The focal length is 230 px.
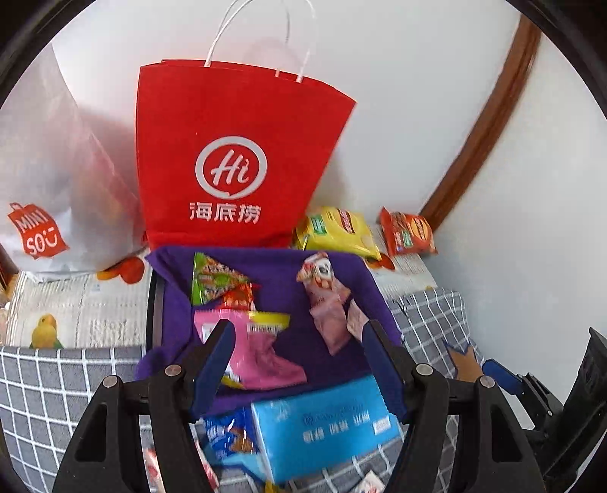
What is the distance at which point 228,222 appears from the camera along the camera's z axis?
305mm

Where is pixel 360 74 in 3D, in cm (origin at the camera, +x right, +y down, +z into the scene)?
(10.4, -32.5, 29.2)

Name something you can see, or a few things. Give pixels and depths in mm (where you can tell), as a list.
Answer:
- yellow chips bag (338, 231): 425 mm
- white plastic bag (42, 190)
- orange-red chips bag (410, 231): 534 mm
- green snack pack (216, 281): 261 mm
- bright pink packet (262, 353): 221 mm
- red paper bag (235, 159): 237 mm

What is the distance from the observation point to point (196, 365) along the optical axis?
7.5 cm

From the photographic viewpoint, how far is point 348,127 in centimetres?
37.6

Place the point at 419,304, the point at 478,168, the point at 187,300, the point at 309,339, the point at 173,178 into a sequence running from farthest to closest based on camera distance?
the point at 478,168, the point at 419,304, the point at 309,339, the point at 187,300, the point at 173,178

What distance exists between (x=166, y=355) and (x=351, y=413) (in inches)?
8.22

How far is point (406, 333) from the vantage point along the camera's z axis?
0.372 m

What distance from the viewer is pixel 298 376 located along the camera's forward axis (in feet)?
0.782

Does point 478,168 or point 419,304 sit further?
point 478,168

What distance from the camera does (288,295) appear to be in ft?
1.130

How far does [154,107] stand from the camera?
154 millimetres

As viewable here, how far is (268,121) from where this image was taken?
0.686 ft

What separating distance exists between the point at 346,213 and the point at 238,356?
1.183ft

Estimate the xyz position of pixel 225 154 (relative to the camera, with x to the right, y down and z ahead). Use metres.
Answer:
(-0.081, -0.121, 0.228)

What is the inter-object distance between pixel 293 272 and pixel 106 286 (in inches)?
11.55

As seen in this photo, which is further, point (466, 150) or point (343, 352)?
point (466, 150)

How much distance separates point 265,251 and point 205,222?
0.325 ft
